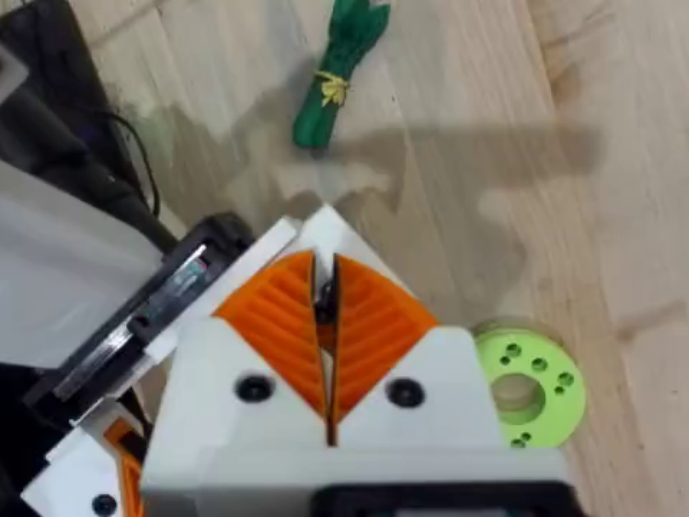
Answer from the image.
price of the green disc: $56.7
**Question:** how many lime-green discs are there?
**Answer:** just one

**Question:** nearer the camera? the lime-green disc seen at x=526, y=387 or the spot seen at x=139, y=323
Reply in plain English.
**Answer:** That would be the spot seen at x=139, y=323.

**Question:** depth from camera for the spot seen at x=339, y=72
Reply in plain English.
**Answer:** Looks like 13.2 in.

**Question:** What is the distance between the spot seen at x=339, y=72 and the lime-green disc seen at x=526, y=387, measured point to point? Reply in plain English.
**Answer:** Somewhere around 9.9 in.

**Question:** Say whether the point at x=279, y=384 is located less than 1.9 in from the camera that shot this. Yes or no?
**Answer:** no

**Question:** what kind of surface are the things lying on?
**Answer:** they're on a light wooden surface.

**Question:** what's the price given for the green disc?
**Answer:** the green disc is priced at $56.7.

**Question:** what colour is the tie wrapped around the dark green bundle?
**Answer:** gold

